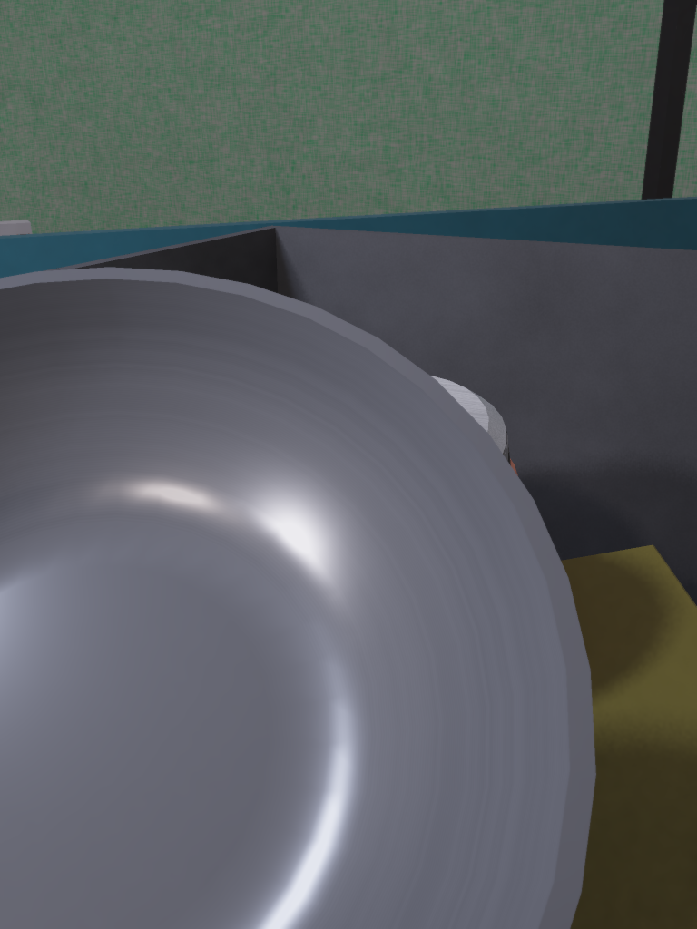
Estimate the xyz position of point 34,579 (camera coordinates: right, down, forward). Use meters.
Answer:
(-0.055, 0.020, 0.153)

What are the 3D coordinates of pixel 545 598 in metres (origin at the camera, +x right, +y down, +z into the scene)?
(0.026, 0.018, 0.116)

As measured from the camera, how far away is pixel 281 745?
0.443ft

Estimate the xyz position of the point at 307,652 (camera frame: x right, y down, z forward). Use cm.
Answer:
(-0.7, 3.1, 14.4)

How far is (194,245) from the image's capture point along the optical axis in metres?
0.348

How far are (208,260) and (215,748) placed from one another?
10.18 inches

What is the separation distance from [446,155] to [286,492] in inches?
140.71

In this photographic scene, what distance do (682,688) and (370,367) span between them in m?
0.128

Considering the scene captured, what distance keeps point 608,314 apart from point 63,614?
256 mm

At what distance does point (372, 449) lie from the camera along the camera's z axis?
0.475 feet

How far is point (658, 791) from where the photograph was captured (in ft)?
0.598

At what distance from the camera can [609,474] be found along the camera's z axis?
0.360 m

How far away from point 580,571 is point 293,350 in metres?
0.171

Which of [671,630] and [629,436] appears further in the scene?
[629,436]

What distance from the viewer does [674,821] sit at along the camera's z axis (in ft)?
0.569

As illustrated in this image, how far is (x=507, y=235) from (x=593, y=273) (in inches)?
23.58

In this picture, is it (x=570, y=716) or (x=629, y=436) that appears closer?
(x=570, y=716)

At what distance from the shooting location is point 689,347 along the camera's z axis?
1.078 ft

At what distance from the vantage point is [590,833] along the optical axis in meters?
0.175

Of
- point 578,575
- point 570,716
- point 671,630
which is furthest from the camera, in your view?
point 578,575

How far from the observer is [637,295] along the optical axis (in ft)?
1.086

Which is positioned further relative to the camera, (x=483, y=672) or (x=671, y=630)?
(x=671, y=630)

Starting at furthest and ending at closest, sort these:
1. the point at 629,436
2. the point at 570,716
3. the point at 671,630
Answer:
1. the point at 629,436
2. the point at 671,630
3. the point at 570,716
